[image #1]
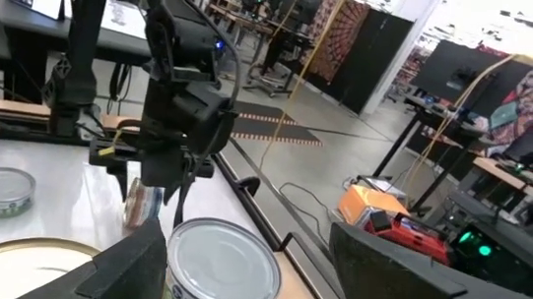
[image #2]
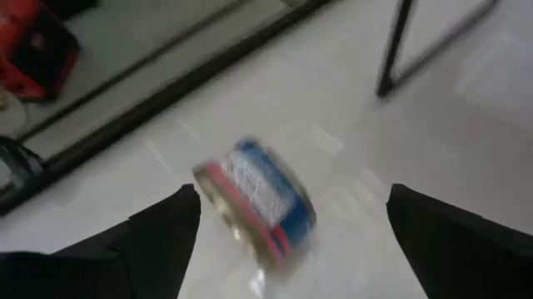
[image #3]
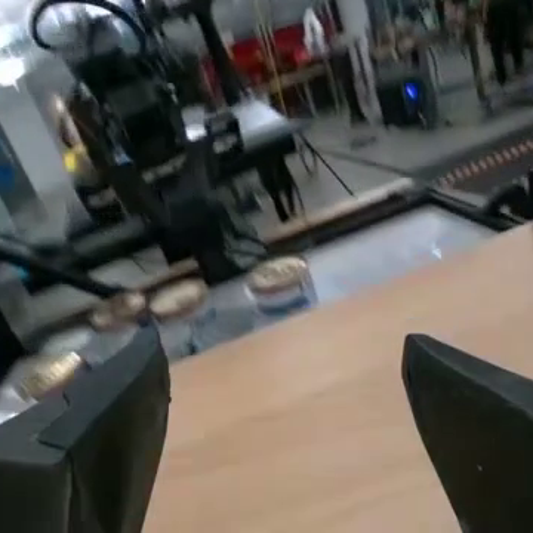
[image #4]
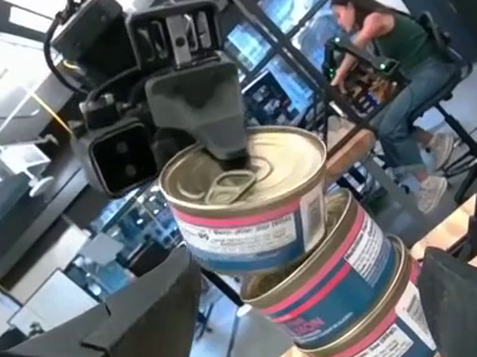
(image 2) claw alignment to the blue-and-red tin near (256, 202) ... 1.6 centimeters to the left, 1.5 centimeters down.
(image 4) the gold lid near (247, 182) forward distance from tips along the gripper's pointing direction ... 8.8 centimeters.
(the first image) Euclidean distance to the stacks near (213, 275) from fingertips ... 11.2 centimeters.
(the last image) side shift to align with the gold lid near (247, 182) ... 2.2 centimeters to the left.
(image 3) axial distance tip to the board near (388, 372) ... 9.9 centimeters.
